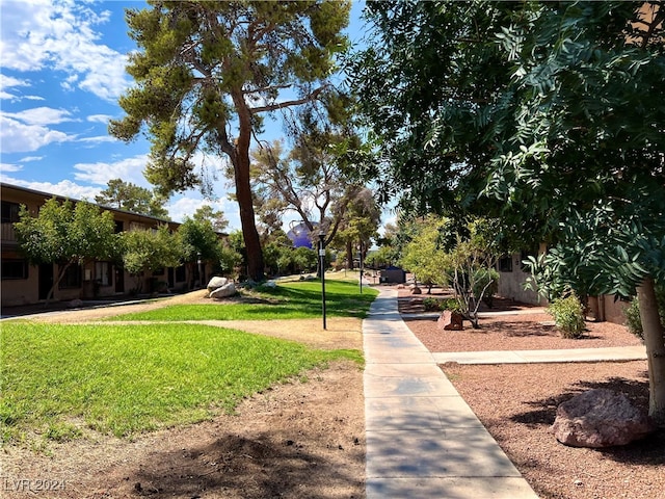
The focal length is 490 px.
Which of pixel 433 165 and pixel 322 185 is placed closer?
pixel 433 165

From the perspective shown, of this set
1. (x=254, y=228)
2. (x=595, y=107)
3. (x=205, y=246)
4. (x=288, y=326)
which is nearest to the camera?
(x=595, y=107)

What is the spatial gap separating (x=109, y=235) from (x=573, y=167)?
79.1 ft

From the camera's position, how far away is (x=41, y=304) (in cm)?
2448

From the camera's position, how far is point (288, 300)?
21.3m

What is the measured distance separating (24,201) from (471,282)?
22.6 metres

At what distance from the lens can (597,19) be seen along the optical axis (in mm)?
2771

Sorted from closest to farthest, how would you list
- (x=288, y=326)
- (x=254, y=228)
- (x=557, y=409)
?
1. (x=557, y=409)
2. (x=288, y=326)
3. (x=254, y=228)

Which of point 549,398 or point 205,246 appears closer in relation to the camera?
point 549,398

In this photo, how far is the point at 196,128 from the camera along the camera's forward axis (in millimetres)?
20844

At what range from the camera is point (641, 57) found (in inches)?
110

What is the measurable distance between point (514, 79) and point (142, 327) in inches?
379

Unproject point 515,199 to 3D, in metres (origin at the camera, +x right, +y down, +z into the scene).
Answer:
(1.16, -0.32, 3.13)

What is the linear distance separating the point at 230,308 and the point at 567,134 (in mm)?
15861

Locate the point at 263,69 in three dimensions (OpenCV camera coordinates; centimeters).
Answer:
(-287, -749, 2055)

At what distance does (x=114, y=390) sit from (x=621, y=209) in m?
5.42

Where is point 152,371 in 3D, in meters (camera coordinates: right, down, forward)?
(-2.41, 1.63, 6.62)

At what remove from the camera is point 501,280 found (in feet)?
74.5

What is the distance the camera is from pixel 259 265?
23.5m

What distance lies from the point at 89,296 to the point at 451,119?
2960 centimetres

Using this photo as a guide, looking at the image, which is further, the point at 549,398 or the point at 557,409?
the point at 549,398

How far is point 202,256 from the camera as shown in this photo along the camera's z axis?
35219 mm

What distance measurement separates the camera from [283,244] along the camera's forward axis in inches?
2408
